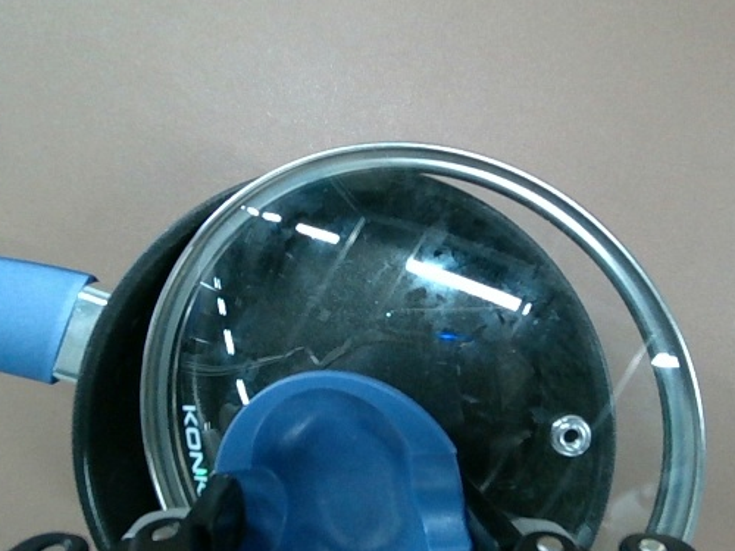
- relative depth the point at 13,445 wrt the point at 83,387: 4 inches
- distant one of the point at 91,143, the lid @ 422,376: the point at 91,143
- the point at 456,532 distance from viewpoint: 5 inches
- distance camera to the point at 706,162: 10 inches
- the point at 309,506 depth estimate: 5 inches
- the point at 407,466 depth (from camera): 5 inches
